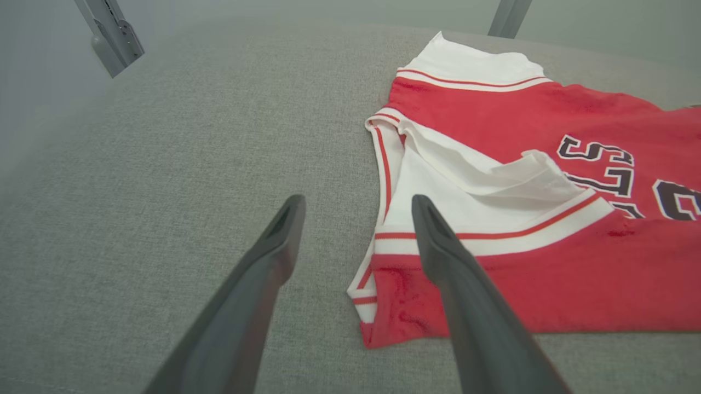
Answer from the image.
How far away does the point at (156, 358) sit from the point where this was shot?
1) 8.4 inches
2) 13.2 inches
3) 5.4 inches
3

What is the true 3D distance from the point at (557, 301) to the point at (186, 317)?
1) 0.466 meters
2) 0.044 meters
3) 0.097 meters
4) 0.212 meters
4

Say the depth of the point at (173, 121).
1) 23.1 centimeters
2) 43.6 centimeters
1

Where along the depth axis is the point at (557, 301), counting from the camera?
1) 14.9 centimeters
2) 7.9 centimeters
1

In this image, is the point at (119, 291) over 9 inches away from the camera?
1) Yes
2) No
2

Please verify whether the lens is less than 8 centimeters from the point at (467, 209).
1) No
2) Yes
1

